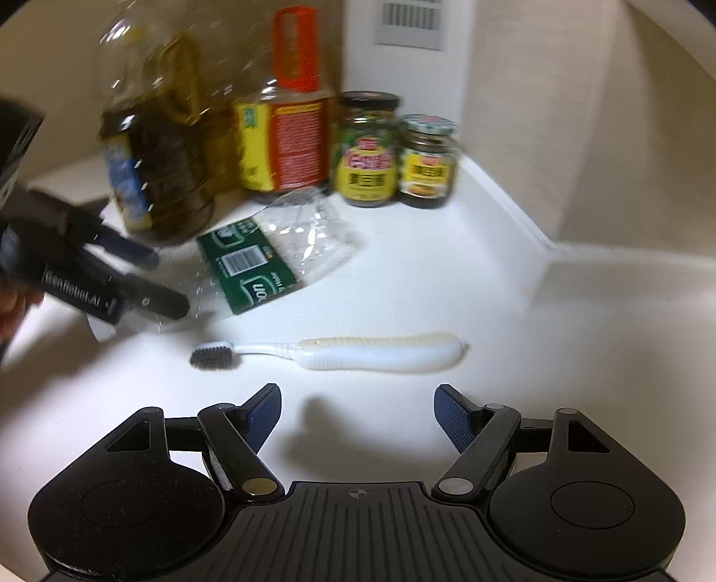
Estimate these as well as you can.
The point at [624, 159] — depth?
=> Estimated at 172mm.
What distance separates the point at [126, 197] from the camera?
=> The point at [126, 197] sits about 258mm away.
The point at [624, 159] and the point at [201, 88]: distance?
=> Approximately 373mm.
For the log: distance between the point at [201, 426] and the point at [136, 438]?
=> I'd say 20mm.
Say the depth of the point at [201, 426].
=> Around 84mm.
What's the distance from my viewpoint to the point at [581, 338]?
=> That's 251mm.
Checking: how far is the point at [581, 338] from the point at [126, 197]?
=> I'd say 438mm.
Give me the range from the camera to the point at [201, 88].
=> Approximately 256mm.
